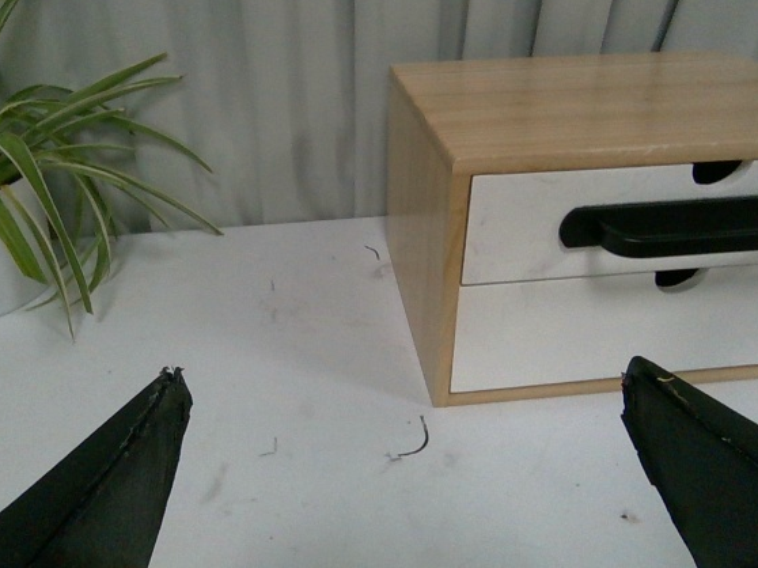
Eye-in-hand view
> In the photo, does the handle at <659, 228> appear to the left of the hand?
no
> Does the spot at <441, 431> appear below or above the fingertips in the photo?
below
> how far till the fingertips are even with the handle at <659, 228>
20.9 cm
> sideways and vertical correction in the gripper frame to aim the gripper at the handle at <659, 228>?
18.3 cm to the right, then 8.2 cm down
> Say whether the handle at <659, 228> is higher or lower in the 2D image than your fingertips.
higher
